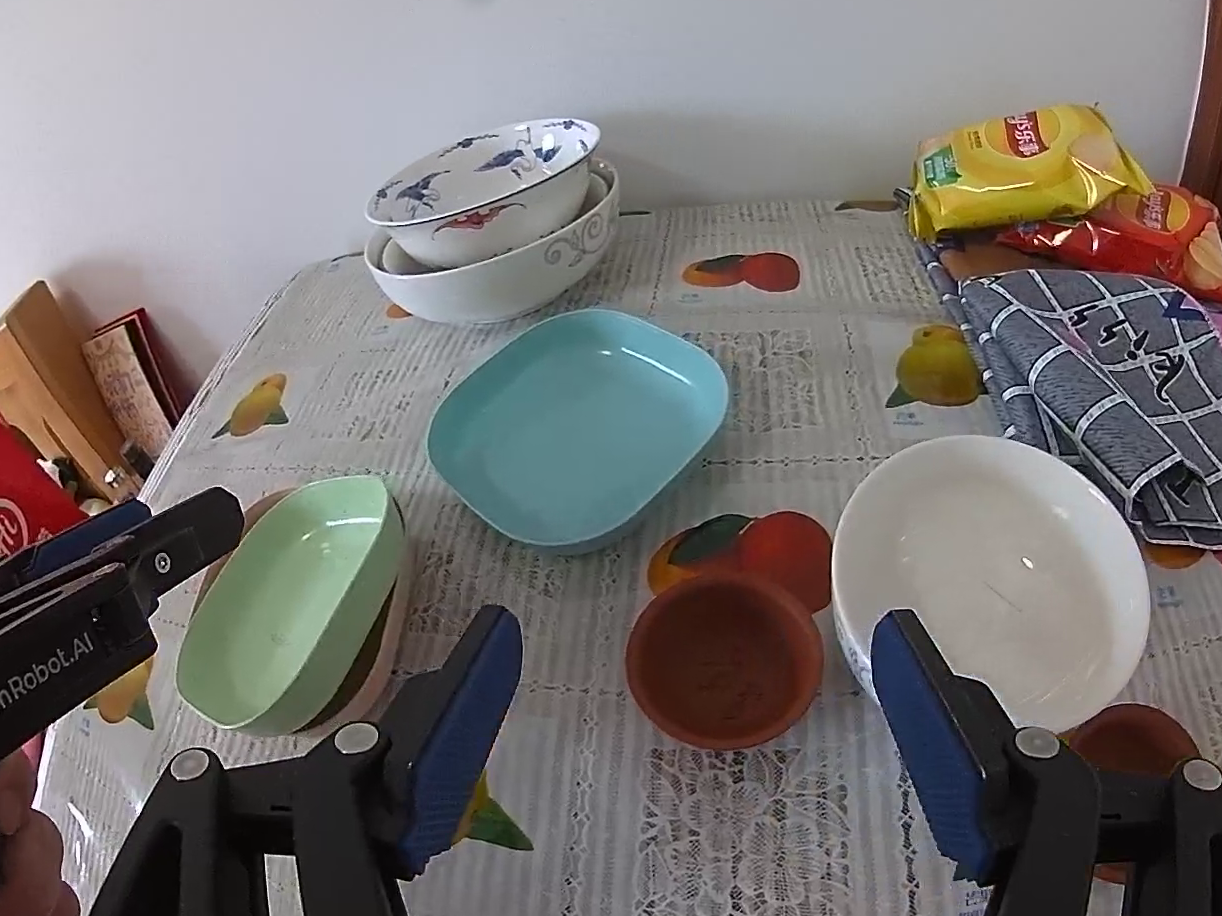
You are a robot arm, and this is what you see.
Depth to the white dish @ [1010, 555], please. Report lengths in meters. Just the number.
0.238
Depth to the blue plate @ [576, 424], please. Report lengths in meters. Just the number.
0.334
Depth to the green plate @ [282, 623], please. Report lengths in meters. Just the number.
0.264
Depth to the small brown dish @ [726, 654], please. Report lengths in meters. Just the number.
0.237
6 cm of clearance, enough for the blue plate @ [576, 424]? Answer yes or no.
No
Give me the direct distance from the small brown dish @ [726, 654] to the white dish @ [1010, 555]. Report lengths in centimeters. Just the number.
12.8
